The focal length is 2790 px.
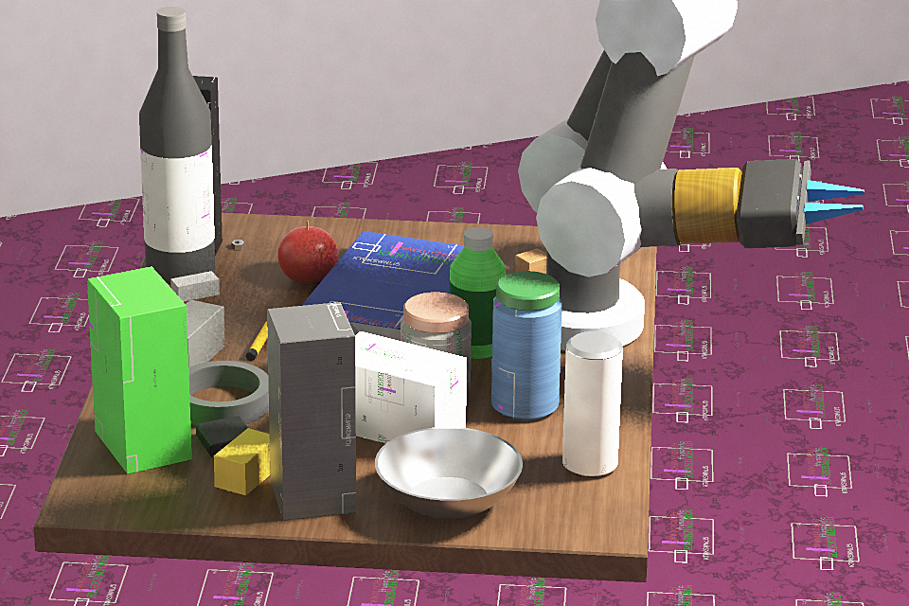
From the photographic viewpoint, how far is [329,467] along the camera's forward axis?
2.57 meters

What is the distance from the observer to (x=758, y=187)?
2.70 meters

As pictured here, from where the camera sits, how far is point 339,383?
2.53 meters

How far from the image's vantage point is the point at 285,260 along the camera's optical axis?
3.00 m

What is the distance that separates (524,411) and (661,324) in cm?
224.6

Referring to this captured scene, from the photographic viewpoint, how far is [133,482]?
2.64 meters

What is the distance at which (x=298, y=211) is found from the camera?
5.38 metres

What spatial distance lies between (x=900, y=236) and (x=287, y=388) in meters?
2.97

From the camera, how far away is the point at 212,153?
3030 millimetres

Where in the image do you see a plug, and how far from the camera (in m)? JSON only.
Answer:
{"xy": [219, 433], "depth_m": 2.697}

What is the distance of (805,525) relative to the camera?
435.3 centimetres

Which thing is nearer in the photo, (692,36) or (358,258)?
(692,36)

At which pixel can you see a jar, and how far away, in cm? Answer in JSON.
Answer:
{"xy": [526, 346], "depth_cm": 271.2}

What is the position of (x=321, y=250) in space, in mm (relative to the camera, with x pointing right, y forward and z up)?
(-143, 2993, 56)

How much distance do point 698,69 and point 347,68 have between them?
2.568 feet

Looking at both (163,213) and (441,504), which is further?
(163,213)

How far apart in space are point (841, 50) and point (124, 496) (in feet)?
11.70

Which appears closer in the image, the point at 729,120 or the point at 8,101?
the point at 8,101

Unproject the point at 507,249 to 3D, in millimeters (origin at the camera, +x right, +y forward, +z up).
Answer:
(60, 3108, 60)
